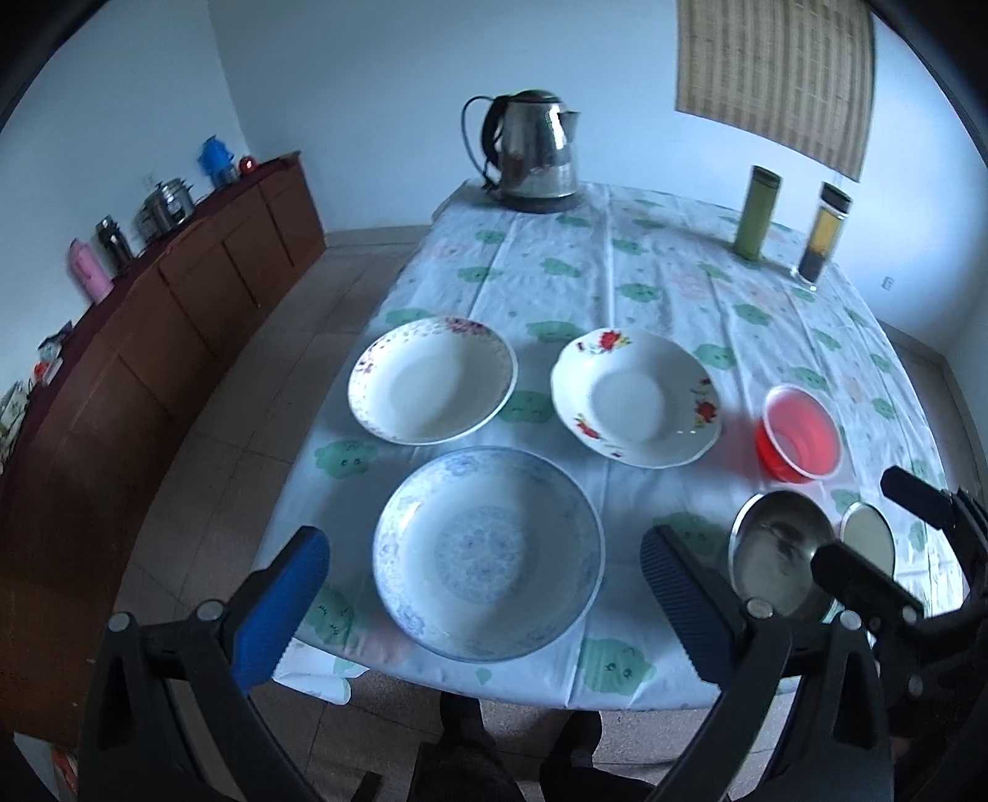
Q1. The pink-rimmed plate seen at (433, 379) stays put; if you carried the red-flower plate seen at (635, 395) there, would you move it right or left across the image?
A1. left

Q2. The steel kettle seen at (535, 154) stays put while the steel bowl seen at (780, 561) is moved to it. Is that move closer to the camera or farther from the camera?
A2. farther

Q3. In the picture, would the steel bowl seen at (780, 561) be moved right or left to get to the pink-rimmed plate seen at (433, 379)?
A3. left

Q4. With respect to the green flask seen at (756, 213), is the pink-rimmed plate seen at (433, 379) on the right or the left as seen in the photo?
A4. left

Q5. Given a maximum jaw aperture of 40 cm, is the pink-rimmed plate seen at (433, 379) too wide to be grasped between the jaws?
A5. No.

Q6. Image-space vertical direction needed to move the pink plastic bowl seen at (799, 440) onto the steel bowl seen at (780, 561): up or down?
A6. down

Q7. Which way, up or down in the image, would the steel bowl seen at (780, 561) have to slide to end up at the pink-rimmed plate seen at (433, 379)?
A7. up

